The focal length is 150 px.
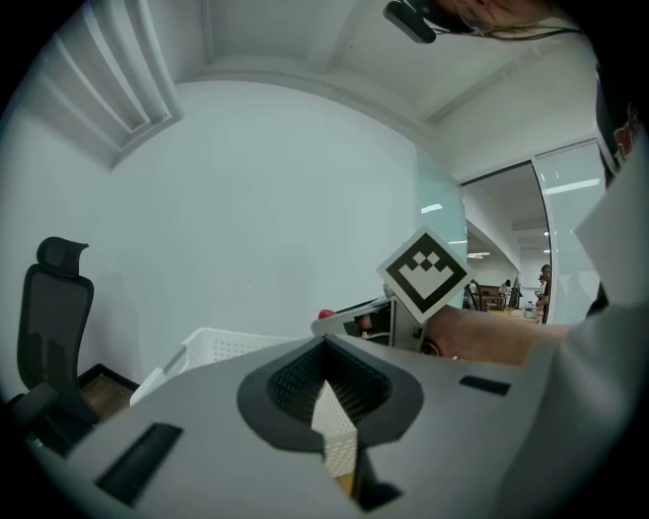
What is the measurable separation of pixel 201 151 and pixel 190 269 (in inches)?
27.74

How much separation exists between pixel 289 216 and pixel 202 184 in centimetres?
54.2

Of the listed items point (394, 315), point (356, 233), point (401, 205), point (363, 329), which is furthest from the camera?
point (401, 205)

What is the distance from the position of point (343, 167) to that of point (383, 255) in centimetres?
68.1

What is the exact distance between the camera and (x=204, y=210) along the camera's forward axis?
0.680 m

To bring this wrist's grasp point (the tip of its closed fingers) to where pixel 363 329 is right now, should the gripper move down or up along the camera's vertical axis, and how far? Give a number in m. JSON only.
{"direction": "down", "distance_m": 0.025}

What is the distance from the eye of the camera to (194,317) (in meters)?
0.649

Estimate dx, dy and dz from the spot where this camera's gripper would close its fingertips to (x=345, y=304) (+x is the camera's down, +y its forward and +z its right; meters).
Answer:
(0.228, 0.835, 0.119)

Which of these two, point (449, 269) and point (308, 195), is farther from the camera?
point (308, 195)

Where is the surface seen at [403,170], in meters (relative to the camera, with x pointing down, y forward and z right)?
(-0.790, 1.148, 0.684)

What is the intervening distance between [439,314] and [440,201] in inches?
63.18

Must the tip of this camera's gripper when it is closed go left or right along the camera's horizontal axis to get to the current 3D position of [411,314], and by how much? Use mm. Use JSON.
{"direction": "right", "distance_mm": 70}

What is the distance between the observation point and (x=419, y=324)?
11.9 centimetres

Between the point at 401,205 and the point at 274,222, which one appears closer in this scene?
the point at 274,222

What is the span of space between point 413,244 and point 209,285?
0.900 metres

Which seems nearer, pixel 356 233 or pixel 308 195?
pixel 308 195

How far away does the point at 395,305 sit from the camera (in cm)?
13.3

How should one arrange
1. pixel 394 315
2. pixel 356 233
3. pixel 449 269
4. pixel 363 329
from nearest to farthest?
pixel 449 269 → pixel 394 315 → pixel 363 329 → pixel 356 233

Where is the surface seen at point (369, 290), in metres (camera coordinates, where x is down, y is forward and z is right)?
(0.205, 1.007, 0.302)

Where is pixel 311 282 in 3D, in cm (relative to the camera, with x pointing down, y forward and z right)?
(12.7, 87.6, -7.7)

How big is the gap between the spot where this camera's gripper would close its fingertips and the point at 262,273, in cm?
75.9

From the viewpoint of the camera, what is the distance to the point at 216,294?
700mm

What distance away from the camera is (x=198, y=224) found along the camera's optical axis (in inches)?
26.38

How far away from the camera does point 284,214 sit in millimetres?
828

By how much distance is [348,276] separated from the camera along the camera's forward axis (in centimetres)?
95.4

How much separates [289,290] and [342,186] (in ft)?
2.426

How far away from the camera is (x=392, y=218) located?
1.086 m
